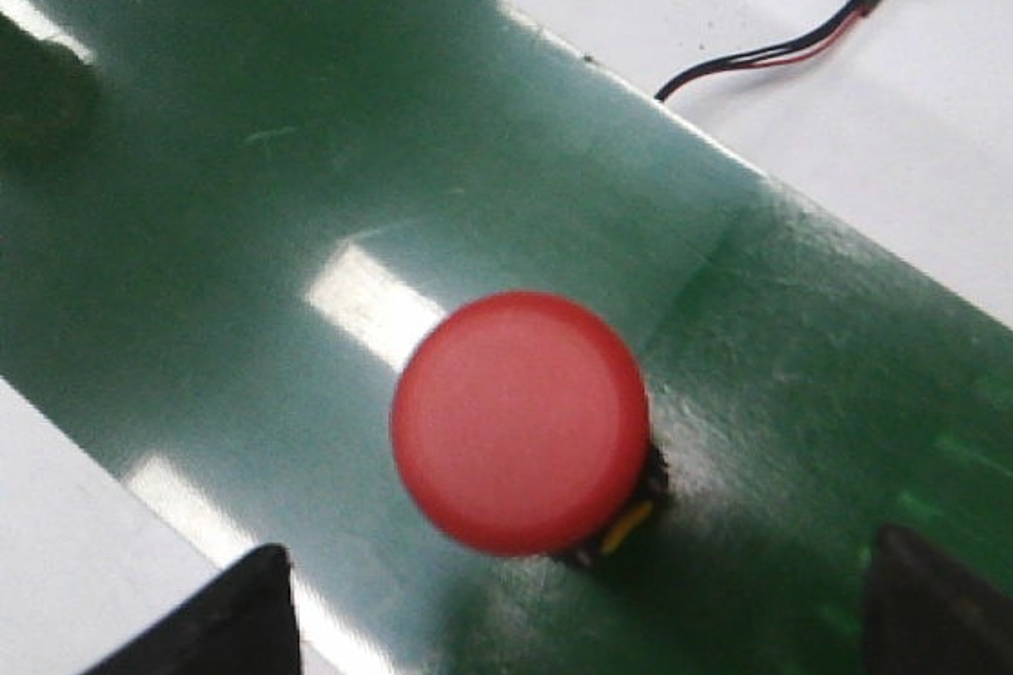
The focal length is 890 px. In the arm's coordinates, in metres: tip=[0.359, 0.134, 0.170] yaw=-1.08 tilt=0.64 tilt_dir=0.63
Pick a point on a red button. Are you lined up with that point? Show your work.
Red button: at (518, 410)
Spot straight below the gripper: (627, 608)
Offset right in the image: about -0.008 m
Offset up in the image: about 0.023 m
Image right, in the arm's axes = (cos(yaw), sin(yaw)) = (cos(-1.08), sin(-1.08)) = (0.471, -0.882)
Image up, in the arm's axes = (-sin(yaw), cos(yaw)) = (0.882, 0.471)
Move = offset right * image right + offset up * image up = -0.008 * (0.471, -0.882) + 0.023 * (0.882, 0.471) = (0.017, 0.018) m
New position = tip + move = (0.359, 0.134) + (0.017, 0.018) = (0.376, 0.152) m
Distance to move = sqrt(0.017^2 + 0.018^2) = 0.025 m
Lined up (within 0.02 m)? 0.025 >= 0.02, so no
